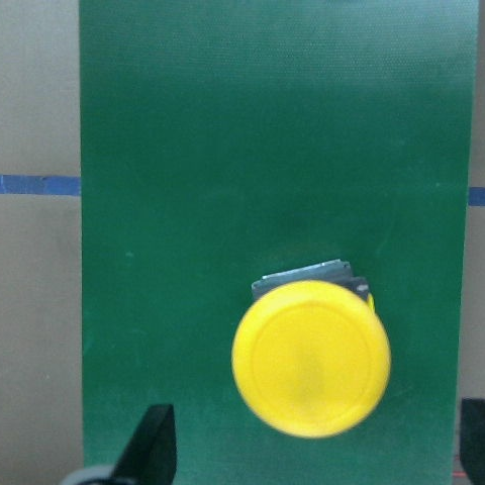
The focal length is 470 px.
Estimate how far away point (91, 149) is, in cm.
18.0
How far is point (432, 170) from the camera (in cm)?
17.8
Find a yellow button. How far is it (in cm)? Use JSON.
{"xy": [312, 349], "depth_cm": 14.4}
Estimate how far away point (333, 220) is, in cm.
18.1
